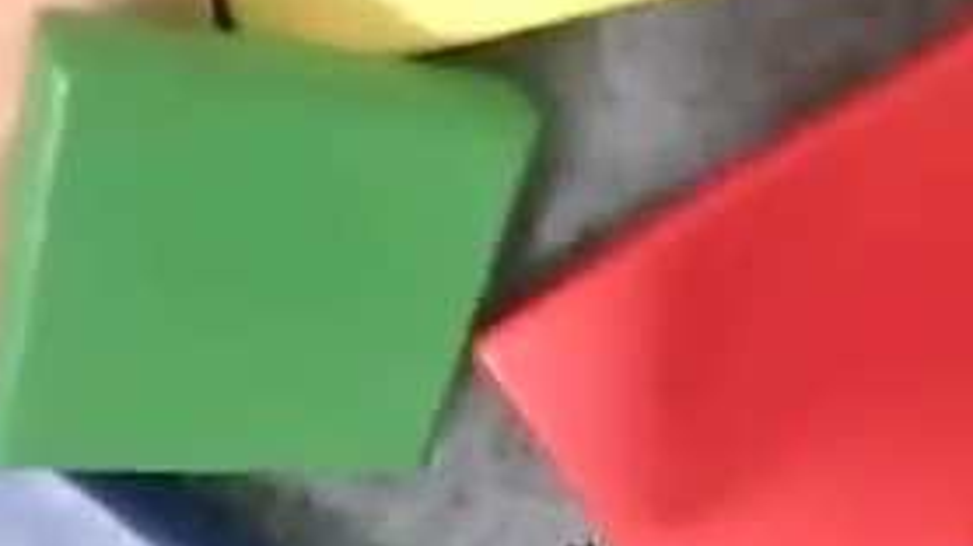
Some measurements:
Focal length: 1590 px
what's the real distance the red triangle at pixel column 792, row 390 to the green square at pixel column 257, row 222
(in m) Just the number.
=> 0.045
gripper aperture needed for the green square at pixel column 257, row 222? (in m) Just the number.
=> 0.034
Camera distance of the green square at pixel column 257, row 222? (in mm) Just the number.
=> 113
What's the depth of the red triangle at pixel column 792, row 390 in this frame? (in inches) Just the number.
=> 5.1
